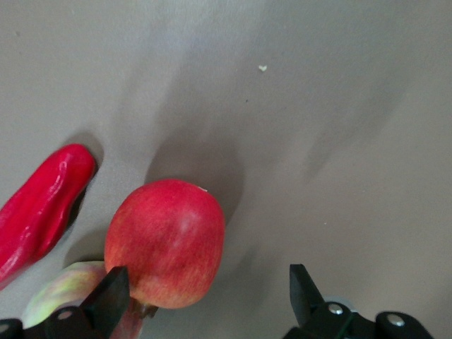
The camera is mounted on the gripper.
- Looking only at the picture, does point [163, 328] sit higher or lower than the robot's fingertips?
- In the picture, point [163, 328] appears lower than the robot's fingertips.
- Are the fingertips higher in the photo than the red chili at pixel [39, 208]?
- No.
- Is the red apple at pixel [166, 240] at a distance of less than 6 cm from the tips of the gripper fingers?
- Yes
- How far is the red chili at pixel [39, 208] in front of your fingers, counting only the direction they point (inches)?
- Close to 0.2 in.
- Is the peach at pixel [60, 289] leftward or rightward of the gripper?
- Left for the peach at pixel [60, 289].
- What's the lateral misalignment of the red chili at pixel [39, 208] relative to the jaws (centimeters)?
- Looks like 10.3 cm left.
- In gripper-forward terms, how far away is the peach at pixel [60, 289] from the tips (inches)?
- 0.2 in or so.
